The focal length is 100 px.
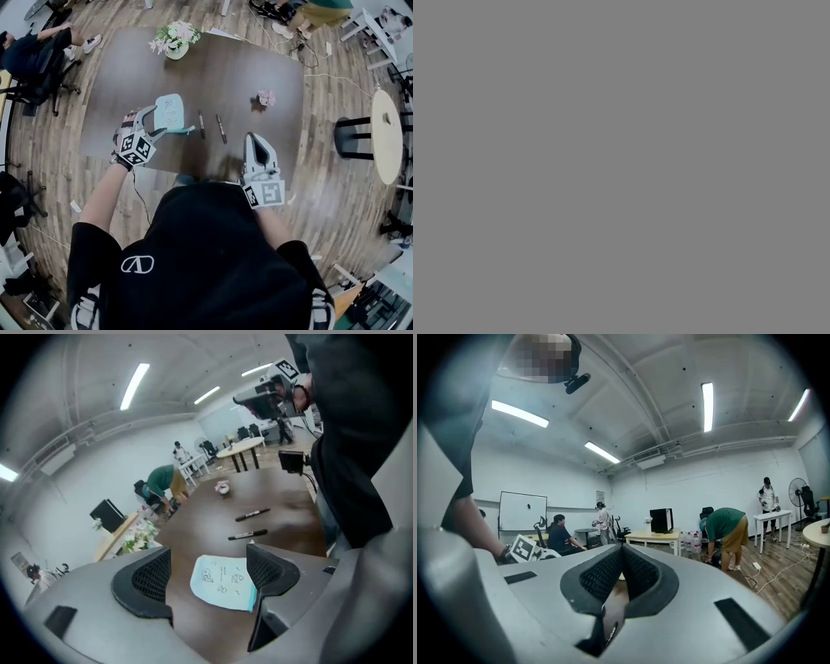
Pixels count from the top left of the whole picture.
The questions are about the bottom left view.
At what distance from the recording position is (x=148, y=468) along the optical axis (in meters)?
2.999

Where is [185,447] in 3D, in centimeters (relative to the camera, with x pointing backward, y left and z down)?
(-432.5, 117.3, -246.0)

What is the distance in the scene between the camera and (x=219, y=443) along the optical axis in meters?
5.228

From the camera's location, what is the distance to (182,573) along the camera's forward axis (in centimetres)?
30.8

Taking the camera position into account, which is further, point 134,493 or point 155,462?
point 155,462

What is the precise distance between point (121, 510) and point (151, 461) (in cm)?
191.6

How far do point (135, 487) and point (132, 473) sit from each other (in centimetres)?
54.0

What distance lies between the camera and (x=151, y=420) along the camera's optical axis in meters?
2.708

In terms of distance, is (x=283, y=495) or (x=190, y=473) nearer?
(x=283, y=495)

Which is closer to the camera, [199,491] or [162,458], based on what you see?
[199,491]

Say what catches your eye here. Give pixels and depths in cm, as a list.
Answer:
- pencil pouch (223, 583): 23.3 cm

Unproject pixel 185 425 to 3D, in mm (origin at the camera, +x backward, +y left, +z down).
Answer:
(-4310, 1269, -3840)

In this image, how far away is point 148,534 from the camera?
38.2cm

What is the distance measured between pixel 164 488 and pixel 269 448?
3.916 metres

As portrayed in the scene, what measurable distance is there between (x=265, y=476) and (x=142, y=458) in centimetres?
369.7

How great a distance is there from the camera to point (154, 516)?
253.2cm

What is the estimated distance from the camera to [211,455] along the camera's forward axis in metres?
5.285

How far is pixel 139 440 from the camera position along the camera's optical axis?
2673mm
